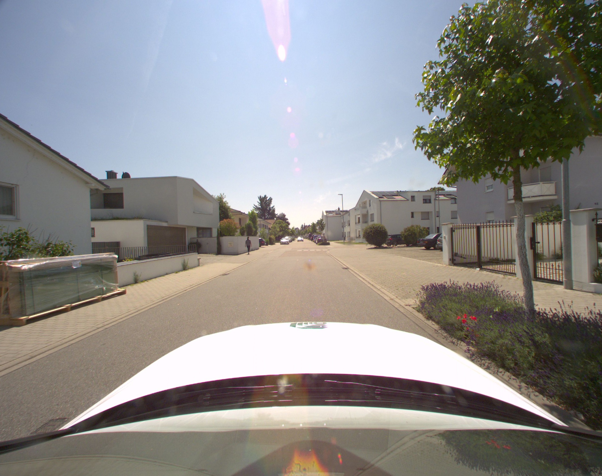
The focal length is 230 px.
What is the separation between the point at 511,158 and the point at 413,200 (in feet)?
135

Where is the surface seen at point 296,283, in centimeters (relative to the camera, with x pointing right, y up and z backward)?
(-29, -152, -738)

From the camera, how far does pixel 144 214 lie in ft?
60.5

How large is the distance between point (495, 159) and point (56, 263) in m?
8.91

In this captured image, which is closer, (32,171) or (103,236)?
(32,171)

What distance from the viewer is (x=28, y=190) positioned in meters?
8.43

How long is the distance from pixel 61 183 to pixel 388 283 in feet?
45.1

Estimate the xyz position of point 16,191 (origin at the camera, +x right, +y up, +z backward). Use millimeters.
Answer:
(-10407, 1603, -8111)

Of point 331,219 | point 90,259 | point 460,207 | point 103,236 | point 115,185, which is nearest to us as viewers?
point 90,259

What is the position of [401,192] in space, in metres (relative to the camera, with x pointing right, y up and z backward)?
(17.98, 8.05, -41.93)

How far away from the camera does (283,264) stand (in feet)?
42.4

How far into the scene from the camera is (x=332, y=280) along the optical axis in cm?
776

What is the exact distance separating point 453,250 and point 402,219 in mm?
32106

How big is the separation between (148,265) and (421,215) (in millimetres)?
42433

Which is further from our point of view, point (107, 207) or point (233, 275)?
point (107, 207)

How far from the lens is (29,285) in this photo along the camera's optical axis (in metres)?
4.61

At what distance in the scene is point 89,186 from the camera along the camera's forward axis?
35.0 ft

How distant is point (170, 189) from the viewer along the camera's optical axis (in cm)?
1875

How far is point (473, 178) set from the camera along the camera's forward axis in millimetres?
4033

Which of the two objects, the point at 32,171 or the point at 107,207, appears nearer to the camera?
the point at 32,171

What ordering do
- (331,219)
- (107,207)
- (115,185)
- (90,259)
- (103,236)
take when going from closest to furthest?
(90,259)
(103,236)
(115,185)
(107,207)
(331,219)

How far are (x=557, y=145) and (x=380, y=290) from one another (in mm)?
4545

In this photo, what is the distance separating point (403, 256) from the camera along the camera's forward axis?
573 inches
